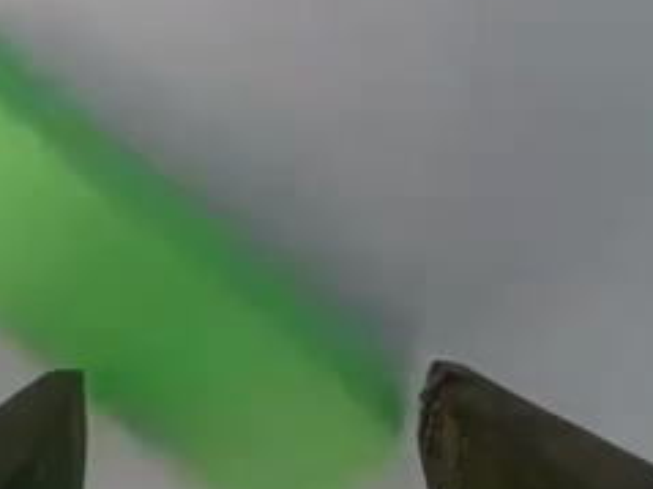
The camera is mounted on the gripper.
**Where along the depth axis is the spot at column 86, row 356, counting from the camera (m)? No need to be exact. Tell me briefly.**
Roughly 0.10 m.

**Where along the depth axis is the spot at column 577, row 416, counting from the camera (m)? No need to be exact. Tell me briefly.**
Roughly 0.11 m.

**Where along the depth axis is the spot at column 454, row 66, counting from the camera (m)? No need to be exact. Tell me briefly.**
Roughly 0.10 m.

